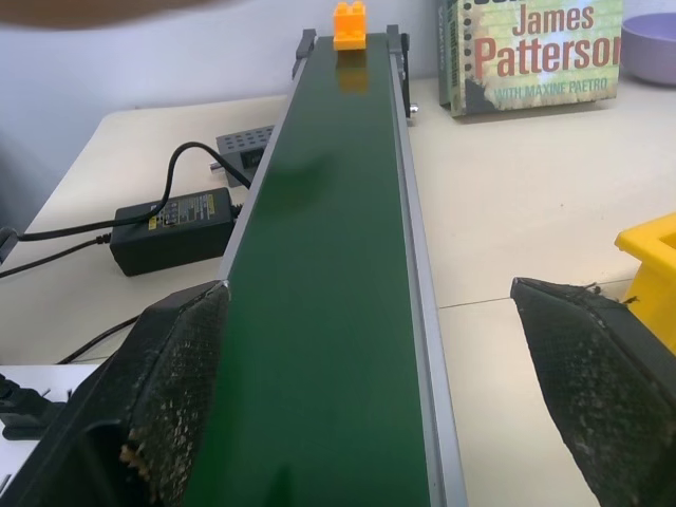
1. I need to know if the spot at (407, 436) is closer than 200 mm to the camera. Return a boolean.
true
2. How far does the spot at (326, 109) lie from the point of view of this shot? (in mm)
about 330 mm
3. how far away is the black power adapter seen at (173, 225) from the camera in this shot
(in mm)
about 301 mm
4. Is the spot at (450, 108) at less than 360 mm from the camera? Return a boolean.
false
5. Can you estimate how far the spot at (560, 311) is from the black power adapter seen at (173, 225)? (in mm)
about 275 mm
